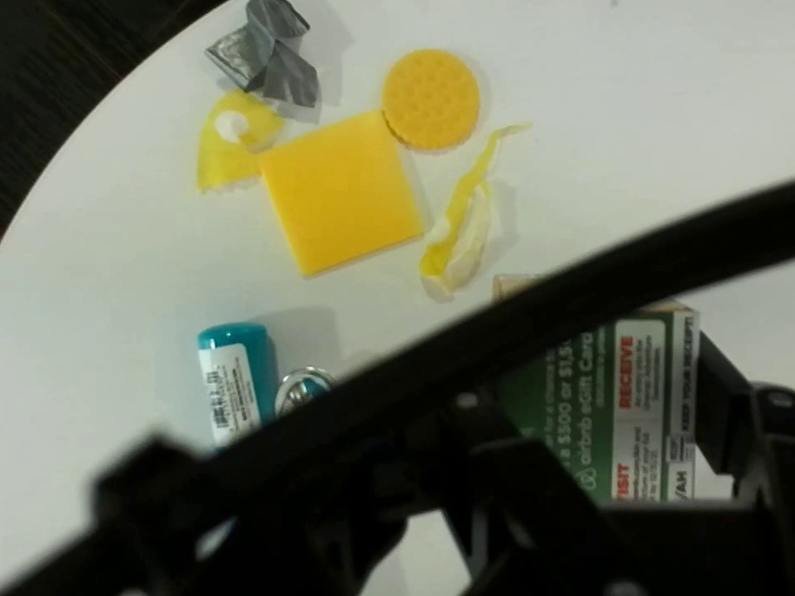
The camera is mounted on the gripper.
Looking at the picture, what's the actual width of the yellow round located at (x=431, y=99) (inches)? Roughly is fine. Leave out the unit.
2
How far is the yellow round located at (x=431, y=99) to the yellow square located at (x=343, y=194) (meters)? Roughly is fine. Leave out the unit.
0.06
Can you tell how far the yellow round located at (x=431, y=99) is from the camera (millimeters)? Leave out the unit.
296
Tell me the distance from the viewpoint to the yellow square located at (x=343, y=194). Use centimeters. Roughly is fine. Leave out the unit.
30
